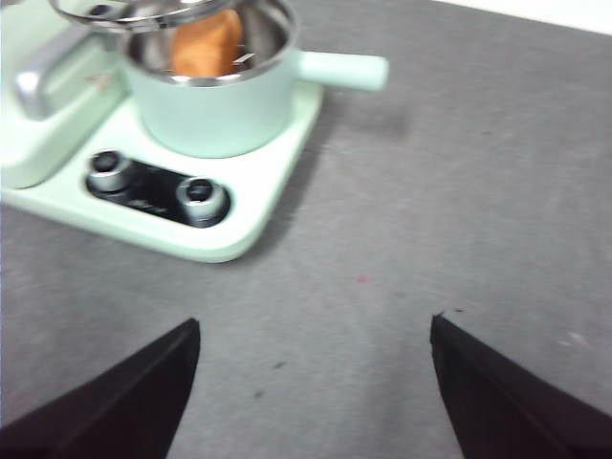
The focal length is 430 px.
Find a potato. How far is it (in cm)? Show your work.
Position in the image: (207, 43)
Edges: (170, 43), (240, 43)
Apparent size = 240 - 170 = 70 px
Actual size ~ 6.2 cm
Distance = focal length * actual size / apparent size = 430 * 6.2 / 70 = 38.1 cm
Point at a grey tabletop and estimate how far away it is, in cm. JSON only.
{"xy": [458, 220], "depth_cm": 44.3}
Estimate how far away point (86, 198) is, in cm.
36.6
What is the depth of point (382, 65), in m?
0.39
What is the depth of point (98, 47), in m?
0.41
